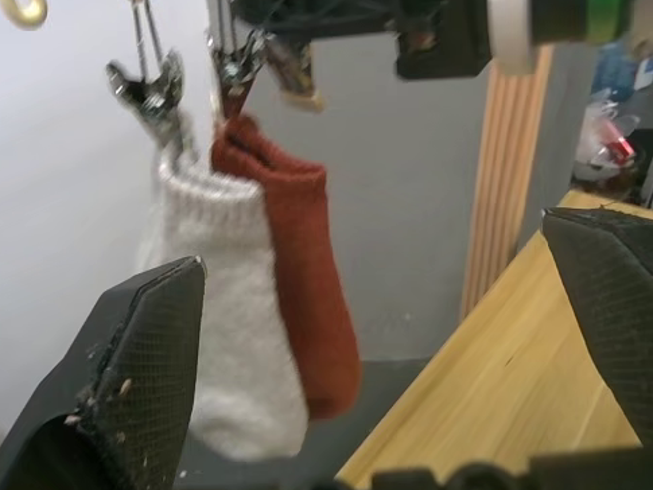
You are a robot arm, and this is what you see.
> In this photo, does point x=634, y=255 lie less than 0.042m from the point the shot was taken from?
no
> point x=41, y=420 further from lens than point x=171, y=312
no
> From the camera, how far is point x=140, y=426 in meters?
0.073m
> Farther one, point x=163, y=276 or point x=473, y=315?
point x=473, y=315
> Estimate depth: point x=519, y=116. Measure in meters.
0.439m
